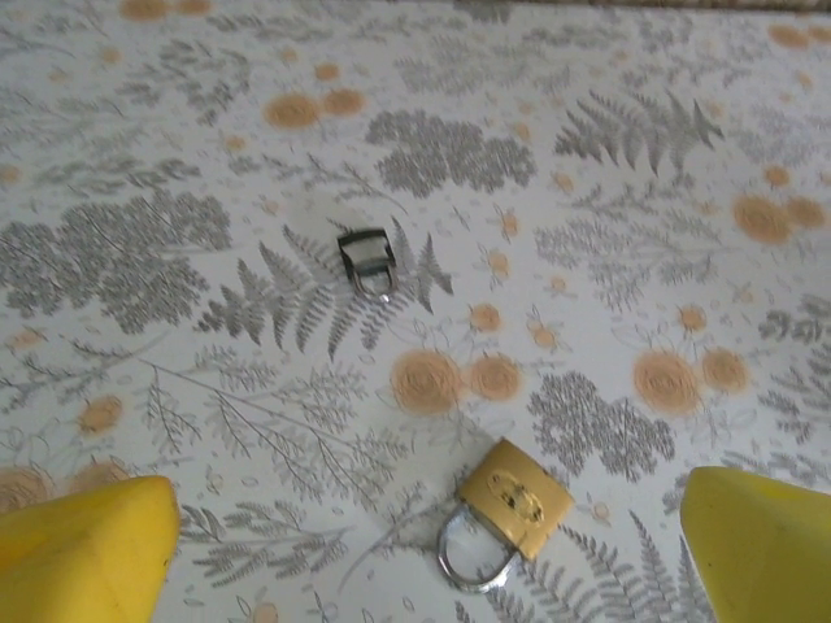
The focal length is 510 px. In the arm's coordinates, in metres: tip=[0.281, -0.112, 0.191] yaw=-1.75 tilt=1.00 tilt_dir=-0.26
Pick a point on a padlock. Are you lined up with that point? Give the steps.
Padlock: at (507, 513)
Where the gripper would land if lowered straight down: (386, 571)
Offset right in the image ≈ 0.058 m
Offset up in the image ≈ 0.024 m
Image right, in the arm's axes = (cos(yaw), sin(yaw)) = (cos(-1.75), sin(-1.75)) = (-0.178, -0.984)
Image up, in the arm's axes = (-sin(yaw), cos(yaw)) = (0.984, -0.178)
Move = offset right × image right + offset up × image up = 0.058 × (-0.178, -0.984) + 0.024 × (0.984, -0.178) = (0.013, -0.061) m
Goal = tip + move = (0.281, -0.112) + (0.013, -0.061) = (0.294, -0.173) m
Distance to move = √(0.013² + (-0.061)²) = 0.062 m
Lined up (within 0.02 m)? 0.062 ≥ 0.02, so no
